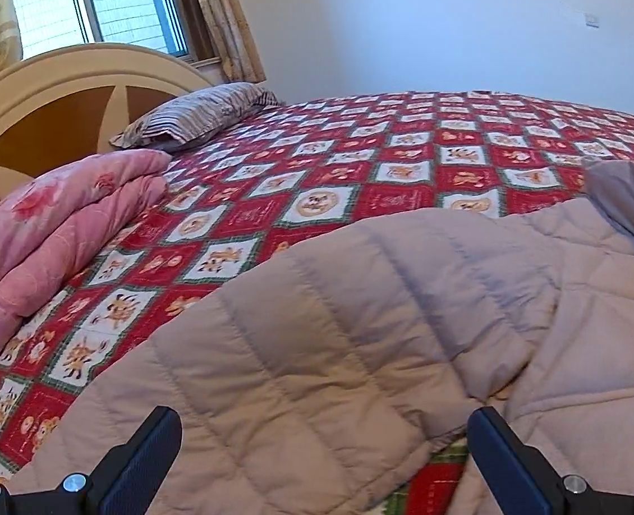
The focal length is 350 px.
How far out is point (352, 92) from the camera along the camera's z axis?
1962 mm

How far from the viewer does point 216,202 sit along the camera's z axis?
0.546m

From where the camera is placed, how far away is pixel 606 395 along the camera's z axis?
0.118 meters

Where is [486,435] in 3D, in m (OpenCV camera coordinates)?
(0.051, 0.052, 0.085)

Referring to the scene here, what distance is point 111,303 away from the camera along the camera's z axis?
0.367m

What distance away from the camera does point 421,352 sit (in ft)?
0.627

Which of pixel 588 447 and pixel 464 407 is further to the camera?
pixel 464 407

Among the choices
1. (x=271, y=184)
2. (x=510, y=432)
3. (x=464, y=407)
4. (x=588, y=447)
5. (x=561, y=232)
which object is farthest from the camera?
(x=271, y=184)

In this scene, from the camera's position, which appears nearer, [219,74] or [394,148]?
[394,148]

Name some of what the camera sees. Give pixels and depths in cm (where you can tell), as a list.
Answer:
- pink quilt (38, 248): 43.4 cm
- headboard (56, 108)
- striped pillow (196, 113): 100.3 cm

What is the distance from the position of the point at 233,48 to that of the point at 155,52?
0.543 m

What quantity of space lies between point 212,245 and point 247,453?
31.4 centimetres

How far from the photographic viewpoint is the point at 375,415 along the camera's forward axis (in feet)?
0.568

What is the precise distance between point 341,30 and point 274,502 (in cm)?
220.3

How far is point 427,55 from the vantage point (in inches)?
67.31

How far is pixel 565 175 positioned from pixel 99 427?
60.5 cm

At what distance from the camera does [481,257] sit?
21.3 cm

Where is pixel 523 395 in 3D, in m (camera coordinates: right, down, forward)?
(0.108, 0.068, 0.146)
